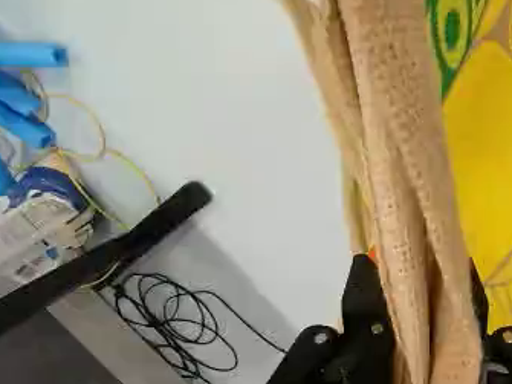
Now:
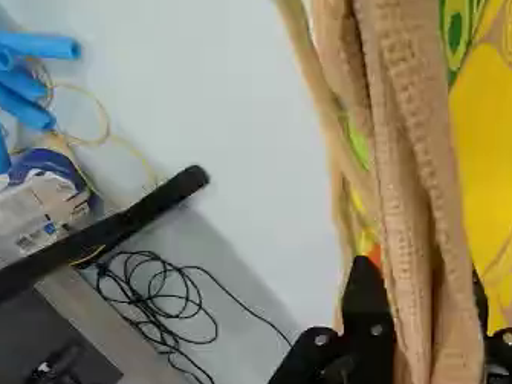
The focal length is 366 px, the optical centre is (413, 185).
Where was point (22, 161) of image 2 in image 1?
[22, 181]
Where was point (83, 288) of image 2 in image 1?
[100, 310]
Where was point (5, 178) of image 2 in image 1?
[5, 200]
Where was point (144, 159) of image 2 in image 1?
[144, 175]
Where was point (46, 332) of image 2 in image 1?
[58, 361]
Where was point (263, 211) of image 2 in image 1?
[272, 233]
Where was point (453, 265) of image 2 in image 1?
moved
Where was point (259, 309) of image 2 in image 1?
[276, 340]
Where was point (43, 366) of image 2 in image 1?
out of view
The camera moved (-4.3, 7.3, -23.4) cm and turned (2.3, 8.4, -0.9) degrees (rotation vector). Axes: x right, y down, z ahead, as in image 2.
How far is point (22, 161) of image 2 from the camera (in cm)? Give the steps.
Match in image 1: (22, 181)
Lens distortion: too large to triangulate
Estimated depth: about 100.9 cm
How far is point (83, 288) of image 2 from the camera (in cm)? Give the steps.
Match in image 1: (100, 310)
Lens distortion: too large to triangulate
Estimated depth: about 118.7 cm
